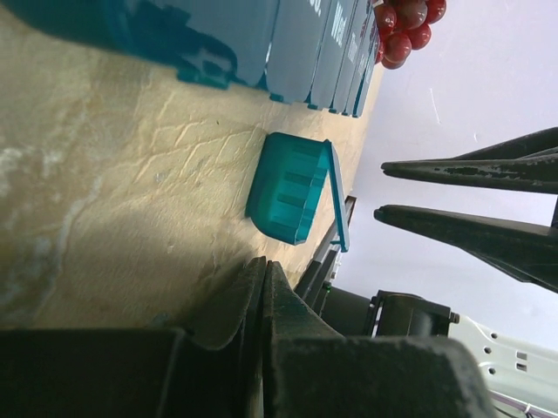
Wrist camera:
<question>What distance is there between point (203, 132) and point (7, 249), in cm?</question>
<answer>4.9 cm</answer>
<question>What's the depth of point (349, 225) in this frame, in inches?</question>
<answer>26.6 in</answer>
